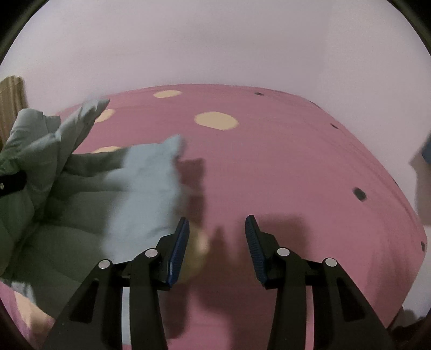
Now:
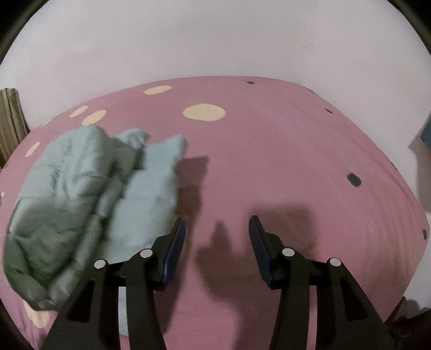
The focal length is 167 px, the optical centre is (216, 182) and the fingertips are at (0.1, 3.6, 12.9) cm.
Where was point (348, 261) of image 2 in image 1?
[350, 269]
